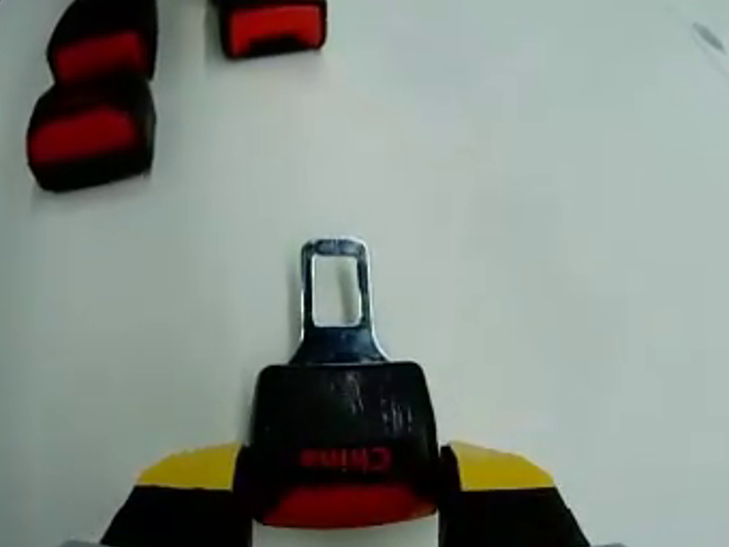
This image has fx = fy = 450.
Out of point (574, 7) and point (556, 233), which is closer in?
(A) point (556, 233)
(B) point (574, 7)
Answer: (A)
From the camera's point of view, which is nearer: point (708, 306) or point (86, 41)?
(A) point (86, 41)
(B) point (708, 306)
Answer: (A)
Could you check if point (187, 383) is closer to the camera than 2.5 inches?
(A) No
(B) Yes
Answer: (A)
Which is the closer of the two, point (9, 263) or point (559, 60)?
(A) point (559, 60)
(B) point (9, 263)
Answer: (B)
